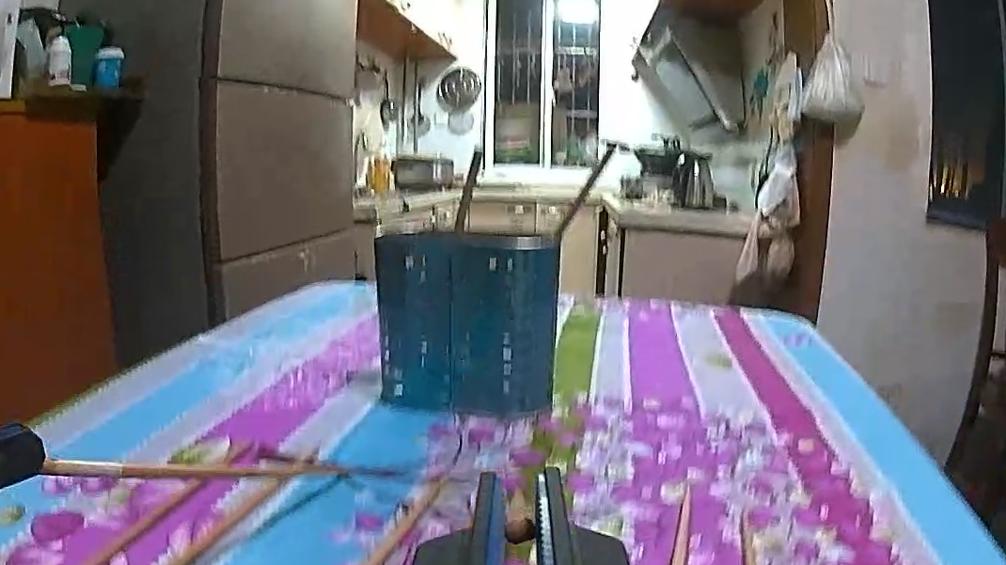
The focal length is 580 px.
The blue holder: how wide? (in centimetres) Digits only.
14.3
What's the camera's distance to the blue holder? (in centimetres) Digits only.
43.6
